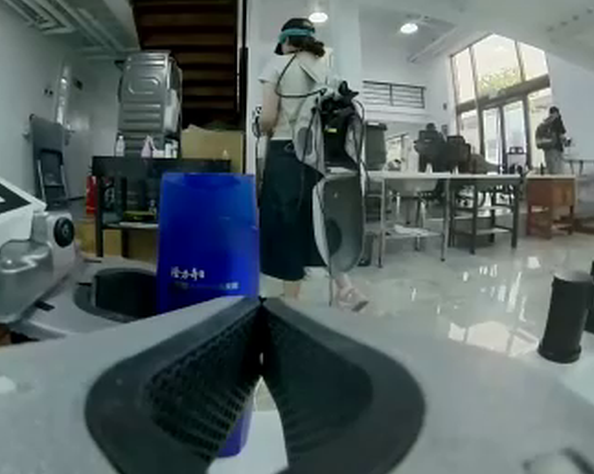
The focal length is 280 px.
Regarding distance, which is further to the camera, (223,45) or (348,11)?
(223,45)

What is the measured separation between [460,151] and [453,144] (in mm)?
190

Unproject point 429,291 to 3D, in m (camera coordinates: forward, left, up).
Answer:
(1.838, -0.878, -0.386)

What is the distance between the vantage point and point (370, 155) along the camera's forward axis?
8.319 feet

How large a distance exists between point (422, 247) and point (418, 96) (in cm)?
327.5

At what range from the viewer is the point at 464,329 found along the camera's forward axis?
54.63 inches

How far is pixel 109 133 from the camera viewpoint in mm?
3303

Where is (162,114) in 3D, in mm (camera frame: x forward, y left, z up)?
(2161, 1230, 1077)

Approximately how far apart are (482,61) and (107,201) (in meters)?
6.086

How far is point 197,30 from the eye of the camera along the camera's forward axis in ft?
8.167

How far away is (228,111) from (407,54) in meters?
3.502

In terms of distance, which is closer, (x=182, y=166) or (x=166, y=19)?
(x=182, y=166)

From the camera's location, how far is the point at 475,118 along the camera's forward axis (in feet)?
14.051

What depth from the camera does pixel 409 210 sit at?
2.656 metres

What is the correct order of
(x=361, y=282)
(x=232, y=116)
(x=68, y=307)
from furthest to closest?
(x=232, y=116) → (x=361, y=282) → (x=68, y=307)

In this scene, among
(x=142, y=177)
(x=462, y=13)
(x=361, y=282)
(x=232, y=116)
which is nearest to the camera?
(x=142, y=177)

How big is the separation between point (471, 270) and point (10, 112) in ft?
15.337

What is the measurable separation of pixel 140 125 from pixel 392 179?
2.283 m

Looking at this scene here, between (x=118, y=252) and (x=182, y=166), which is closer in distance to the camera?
(x=182, y=166)

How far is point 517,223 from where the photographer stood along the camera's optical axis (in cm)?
259.8

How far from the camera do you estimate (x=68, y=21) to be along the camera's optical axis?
6.088 feet

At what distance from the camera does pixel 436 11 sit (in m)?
2.219

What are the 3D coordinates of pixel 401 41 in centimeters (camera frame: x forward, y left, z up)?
(406.7, -202.8, 340.2)
